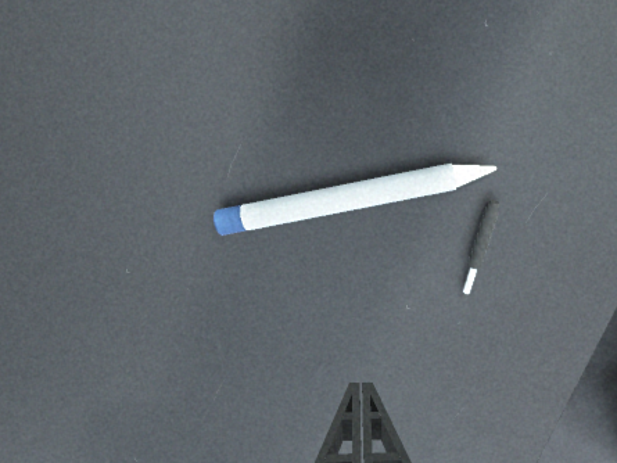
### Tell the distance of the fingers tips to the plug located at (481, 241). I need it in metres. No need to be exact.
0.14 m

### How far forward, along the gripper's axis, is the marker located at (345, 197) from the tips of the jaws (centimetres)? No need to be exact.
12 cm

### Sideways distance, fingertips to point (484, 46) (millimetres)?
58 mm right

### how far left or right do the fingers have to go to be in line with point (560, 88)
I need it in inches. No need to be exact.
4 in right

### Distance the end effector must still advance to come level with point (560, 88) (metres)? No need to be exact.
0.13 m

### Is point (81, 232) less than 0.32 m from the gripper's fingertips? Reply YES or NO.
YES

